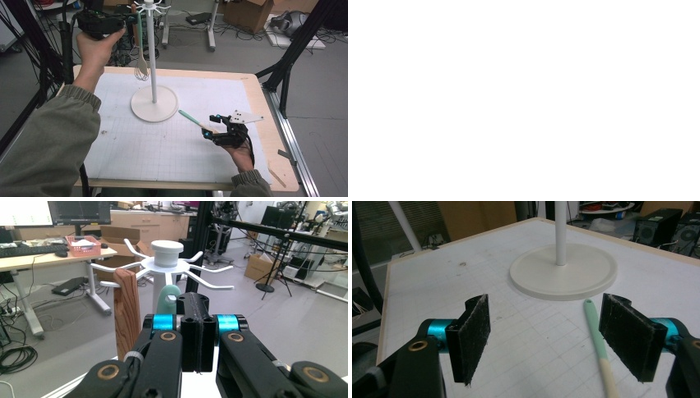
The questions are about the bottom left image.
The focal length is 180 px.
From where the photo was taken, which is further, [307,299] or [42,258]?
[307,299]

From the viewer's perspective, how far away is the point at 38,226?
1.36 m

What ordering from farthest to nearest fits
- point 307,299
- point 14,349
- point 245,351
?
point 307,299
point 14,349
point 245,351

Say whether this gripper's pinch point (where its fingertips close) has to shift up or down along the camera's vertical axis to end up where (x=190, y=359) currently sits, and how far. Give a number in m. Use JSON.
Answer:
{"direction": "down", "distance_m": 0.023}

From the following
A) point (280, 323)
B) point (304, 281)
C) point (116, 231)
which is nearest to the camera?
point (280, 323)

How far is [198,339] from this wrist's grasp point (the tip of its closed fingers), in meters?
0.03

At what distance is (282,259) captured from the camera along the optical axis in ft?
9.11

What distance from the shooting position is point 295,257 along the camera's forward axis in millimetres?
3053

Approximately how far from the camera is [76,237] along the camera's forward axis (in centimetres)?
147.2

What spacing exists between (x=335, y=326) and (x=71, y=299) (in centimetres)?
294.7

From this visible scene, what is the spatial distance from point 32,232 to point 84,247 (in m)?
0.73

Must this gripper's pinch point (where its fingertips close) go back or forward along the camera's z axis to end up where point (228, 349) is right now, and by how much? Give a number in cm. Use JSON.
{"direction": "back", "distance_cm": 4.7}

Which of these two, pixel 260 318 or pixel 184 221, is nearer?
pixel 260 318

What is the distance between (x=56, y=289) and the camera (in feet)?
6.57

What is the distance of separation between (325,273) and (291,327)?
261.7 centimetres

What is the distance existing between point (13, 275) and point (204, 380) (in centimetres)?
165.8

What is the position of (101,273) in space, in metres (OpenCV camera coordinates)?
(-0.953, -0.329, 2.341)

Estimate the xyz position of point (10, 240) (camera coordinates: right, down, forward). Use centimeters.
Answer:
(-125.4, -45.0, 135.5)

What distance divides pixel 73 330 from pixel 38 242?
769 millimetres

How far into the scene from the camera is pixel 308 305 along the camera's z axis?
236.7 centimetres

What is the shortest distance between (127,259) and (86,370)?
1.39m

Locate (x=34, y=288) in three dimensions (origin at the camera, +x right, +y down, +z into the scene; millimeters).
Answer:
(-1600, -117, 2032)

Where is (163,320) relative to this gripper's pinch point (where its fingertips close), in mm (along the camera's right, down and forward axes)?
(-16, 4, -24)

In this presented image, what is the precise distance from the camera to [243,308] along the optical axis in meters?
2.13

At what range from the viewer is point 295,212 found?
302.2cm

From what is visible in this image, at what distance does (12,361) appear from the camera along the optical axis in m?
1.20

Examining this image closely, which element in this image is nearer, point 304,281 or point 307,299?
point 307,299
